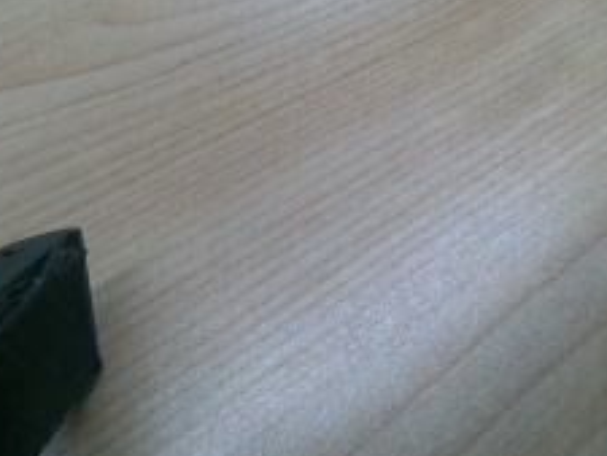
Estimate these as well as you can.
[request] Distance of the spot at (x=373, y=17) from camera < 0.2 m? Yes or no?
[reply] yes
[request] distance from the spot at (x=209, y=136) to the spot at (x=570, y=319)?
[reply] My estimate is 74 mm.
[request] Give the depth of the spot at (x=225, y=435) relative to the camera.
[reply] I'd estimate 93 mm.
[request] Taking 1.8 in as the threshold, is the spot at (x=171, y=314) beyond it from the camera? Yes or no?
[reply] yes
